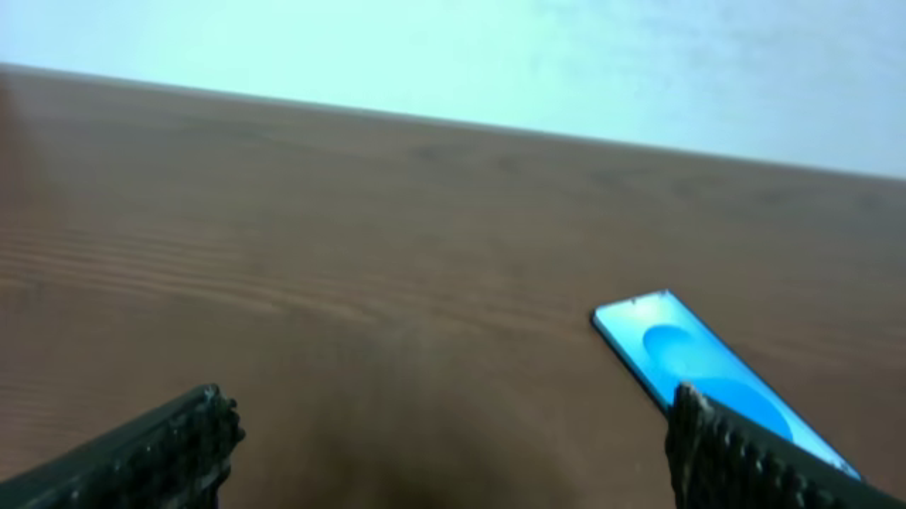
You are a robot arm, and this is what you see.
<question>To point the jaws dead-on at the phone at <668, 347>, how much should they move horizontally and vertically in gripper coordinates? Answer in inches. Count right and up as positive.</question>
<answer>(5, -4)</answer>
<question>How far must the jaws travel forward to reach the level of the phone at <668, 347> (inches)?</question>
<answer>7</answer>
